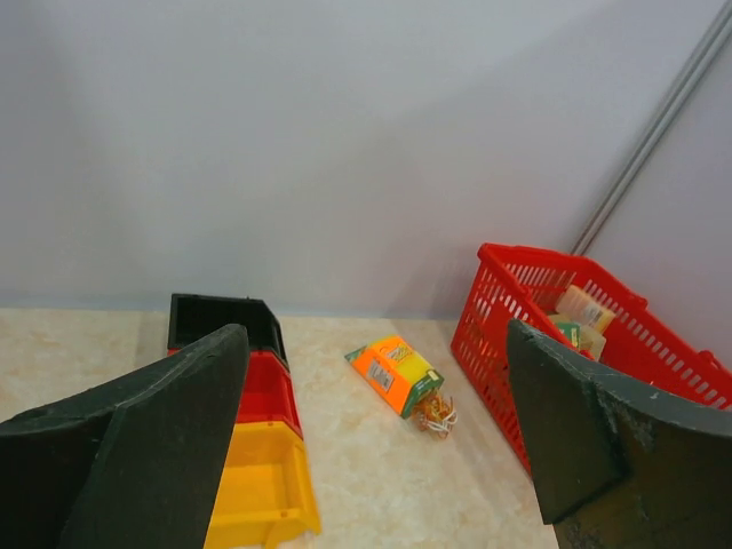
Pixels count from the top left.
Between pixel column 539, row 61 and pixel column 628, row 256, which is at greater depth?
A. pixel column 539, row 61 B. pixel column 628, row 256

B

I need to know if pixel column 673, row 358 is closer than 400 millimetres to the camera.
A. Yes B. No

B

Now find how far pixel column 444, row 299 is from pixel column 303, row 78.
A. 569 millimetres B. 269 millimetres

A

